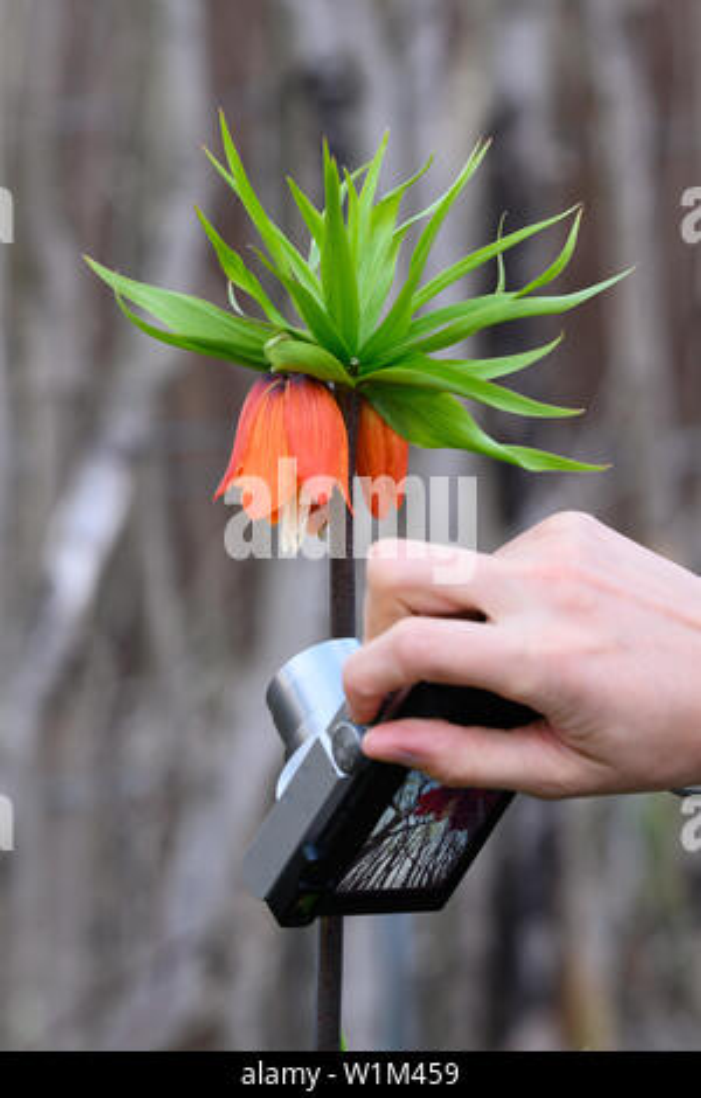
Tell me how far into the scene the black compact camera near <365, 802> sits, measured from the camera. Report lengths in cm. 47.9 centimeters
